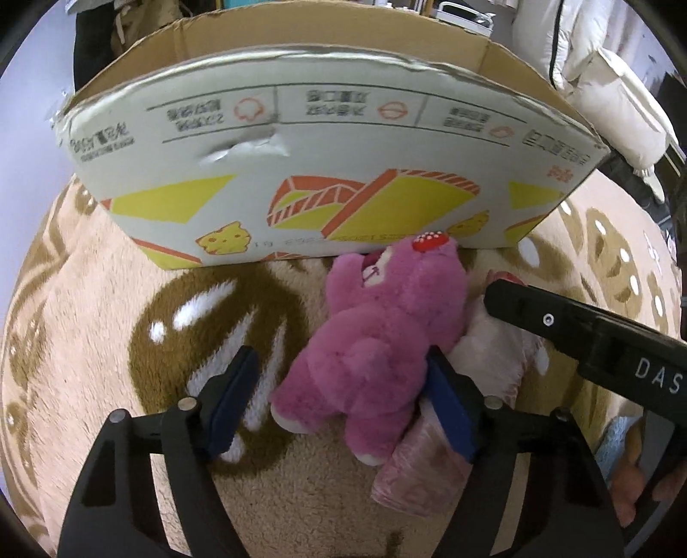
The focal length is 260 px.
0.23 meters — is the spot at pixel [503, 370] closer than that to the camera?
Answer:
yes
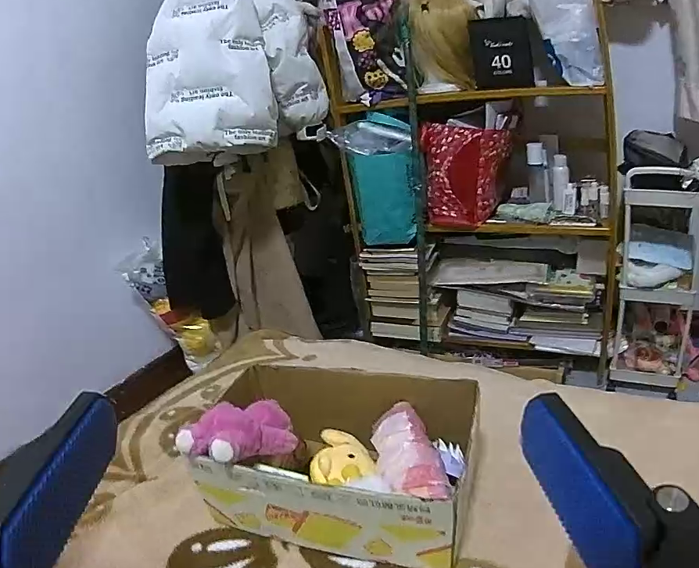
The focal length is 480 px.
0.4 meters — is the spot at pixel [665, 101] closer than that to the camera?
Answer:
no
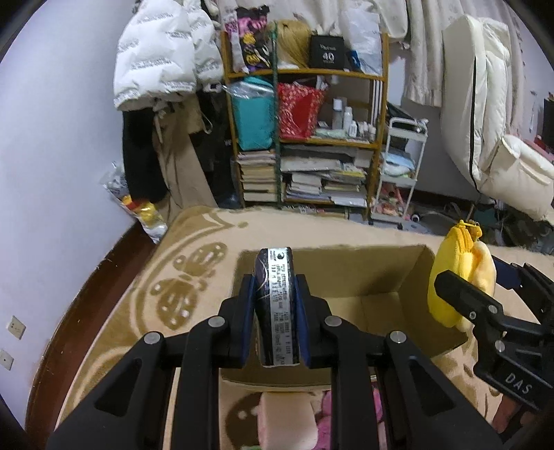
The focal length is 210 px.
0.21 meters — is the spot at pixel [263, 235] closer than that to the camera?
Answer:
no
